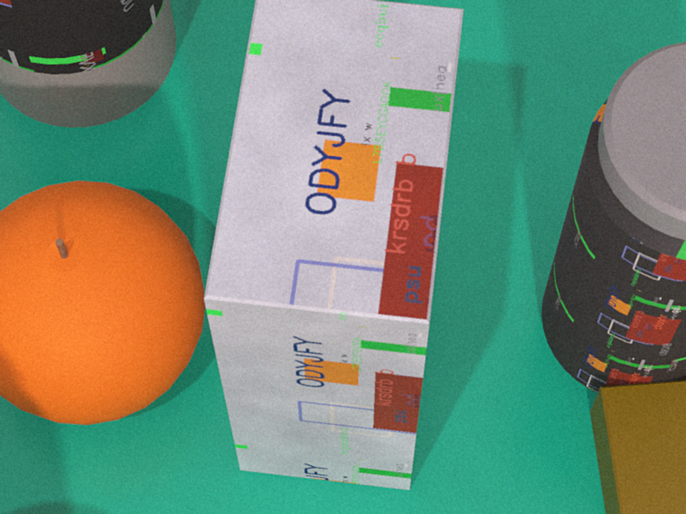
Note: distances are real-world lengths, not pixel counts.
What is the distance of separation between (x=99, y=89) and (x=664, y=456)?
248mm

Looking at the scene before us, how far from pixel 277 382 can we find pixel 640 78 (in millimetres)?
139

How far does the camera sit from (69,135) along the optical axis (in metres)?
0.621

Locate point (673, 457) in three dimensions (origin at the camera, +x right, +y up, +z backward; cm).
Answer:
(11.2, -6.8, -53.7)

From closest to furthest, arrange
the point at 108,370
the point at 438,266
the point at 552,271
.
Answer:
the point at 108,370 → the point at 552,271 → the point at 438,266

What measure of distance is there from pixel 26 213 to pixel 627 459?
218 millimetres

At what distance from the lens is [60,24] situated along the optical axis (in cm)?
55.7

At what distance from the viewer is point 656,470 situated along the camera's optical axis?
535 mm

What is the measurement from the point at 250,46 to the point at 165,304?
0.348 feet

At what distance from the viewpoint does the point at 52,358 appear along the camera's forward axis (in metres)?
0.512

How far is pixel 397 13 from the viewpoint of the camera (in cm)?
46.0

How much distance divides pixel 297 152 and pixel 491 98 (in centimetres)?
20.3

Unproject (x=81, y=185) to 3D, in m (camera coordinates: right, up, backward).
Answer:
(-0.088, 0.024, -0.539)

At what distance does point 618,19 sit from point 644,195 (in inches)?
8.41

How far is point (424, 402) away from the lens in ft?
1.886

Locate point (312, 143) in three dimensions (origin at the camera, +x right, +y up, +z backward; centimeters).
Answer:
(-0.8, 3.2, -44.2)

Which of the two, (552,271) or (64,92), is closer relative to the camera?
(552,271)

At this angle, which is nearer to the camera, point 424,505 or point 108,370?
point 108,370

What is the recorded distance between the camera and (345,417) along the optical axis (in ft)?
1.632

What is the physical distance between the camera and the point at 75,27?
561mm

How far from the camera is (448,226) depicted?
1.983 feet

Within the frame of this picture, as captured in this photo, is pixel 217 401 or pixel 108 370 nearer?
pixel 108 370

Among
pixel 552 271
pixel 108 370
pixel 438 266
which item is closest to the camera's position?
pixel 108 370
